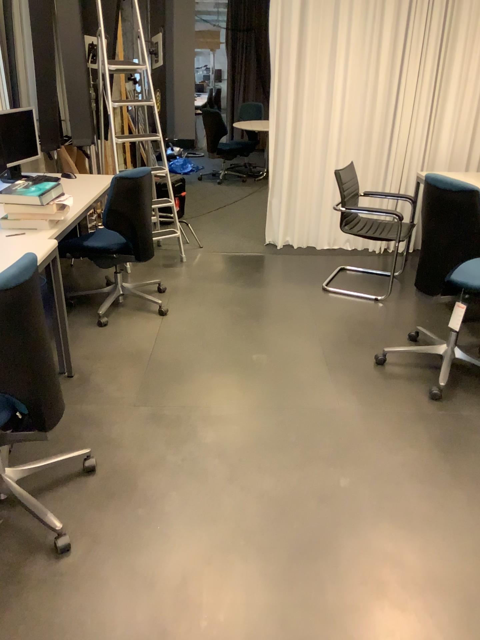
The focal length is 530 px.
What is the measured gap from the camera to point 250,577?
1.67m

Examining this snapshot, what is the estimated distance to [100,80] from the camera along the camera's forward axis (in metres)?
3.87

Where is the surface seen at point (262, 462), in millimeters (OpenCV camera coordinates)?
(97, 614, 2176)

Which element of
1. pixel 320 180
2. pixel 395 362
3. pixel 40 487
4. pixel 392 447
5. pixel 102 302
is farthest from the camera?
pixel 320 180

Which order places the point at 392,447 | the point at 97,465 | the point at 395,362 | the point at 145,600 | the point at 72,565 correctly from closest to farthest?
the point at 145,600
the point at 72,565
the point at 97,465
the point at 392,447
the point at 395,362

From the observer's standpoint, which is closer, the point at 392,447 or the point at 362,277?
the point at 392,447

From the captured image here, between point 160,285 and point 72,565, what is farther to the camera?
point 160,285

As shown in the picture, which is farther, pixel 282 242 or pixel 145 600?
pixel 282 242

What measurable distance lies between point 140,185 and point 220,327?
983 mm

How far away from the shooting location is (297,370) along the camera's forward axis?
2857 mm

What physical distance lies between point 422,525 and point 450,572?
196mm

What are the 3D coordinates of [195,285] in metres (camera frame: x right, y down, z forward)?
(-0.32, -0.21, 3.91)

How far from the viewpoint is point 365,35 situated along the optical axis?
4070 mm

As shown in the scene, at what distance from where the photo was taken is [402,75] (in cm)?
416

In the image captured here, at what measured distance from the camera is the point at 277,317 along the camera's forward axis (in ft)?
11.3

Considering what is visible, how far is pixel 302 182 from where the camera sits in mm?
4516

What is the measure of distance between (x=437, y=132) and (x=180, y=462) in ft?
11.5

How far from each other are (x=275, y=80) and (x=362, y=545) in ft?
11.7

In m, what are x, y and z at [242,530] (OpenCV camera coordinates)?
(0.01, 0.75, 1.84)

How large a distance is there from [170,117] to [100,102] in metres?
0.53

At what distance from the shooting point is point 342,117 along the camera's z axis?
4312 mm

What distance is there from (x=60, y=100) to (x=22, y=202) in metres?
1.51

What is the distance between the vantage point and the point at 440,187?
242 centimetres
